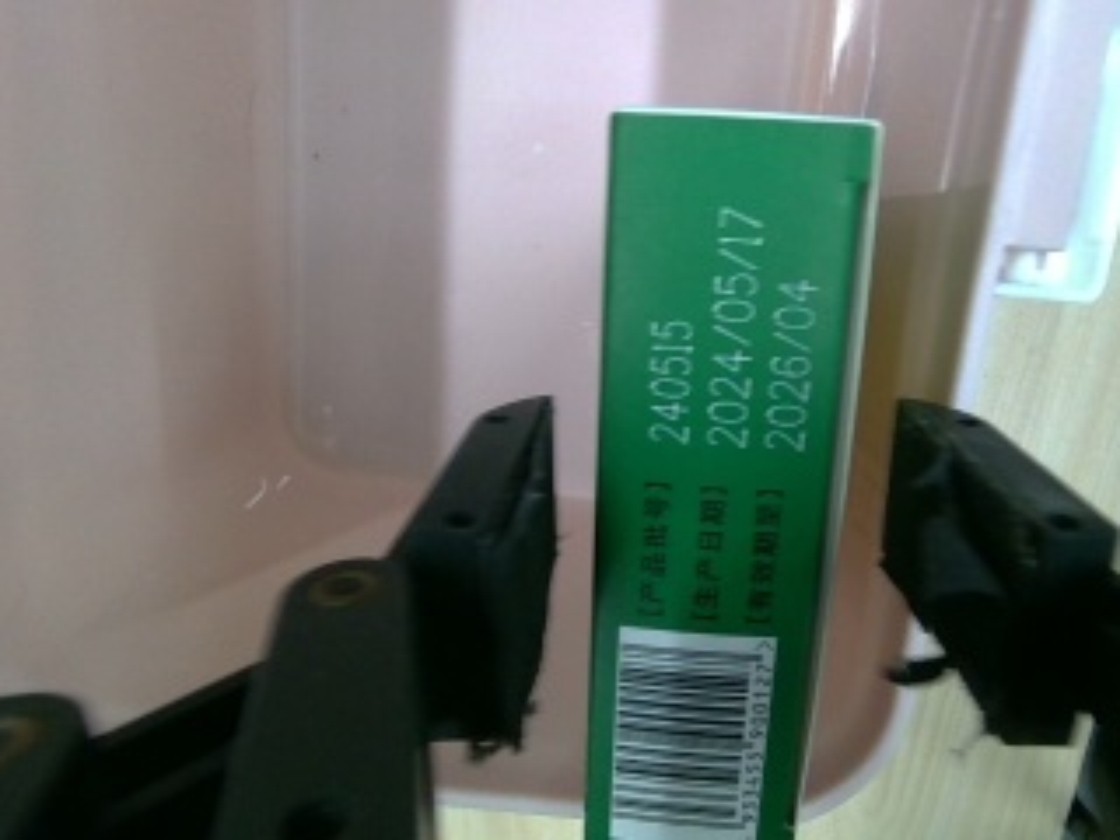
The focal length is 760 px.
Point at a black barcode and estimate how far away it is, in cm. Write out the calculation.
Pixel: (691, 673)
Edge pixels: (615, 732), (766, 743)
Size in pixels = √((766 − 615)² + (743 − 732)²) = 151 px
Real size ≈ 1.8 cm
Distance = focal length × real size ÷ size in pixels = 760 × 1.8 ÷ 151 = 9.1 cm
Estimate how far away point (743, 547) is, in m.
0.085
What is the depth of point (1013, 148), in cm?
9.3
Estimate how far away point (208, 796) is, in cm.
6.2
